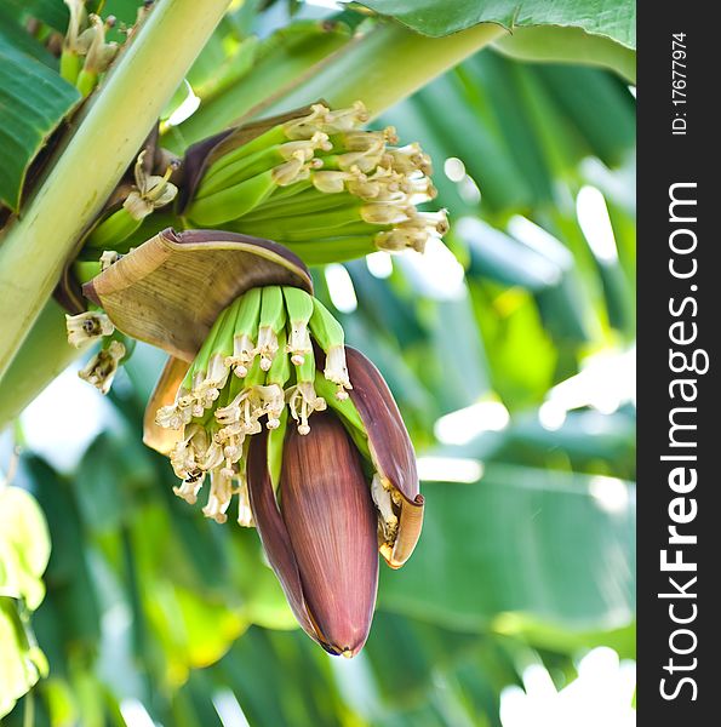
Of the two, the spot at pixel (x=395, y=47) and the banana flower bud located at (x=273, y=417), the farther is the spot at pixel (x=395, y=47).
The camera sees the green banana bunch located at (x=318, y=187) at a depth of 99.6 cm.
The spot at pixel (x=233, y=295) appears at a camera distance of 94.6 cm.
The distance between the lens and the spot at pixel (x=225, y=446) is 91.2 cm.
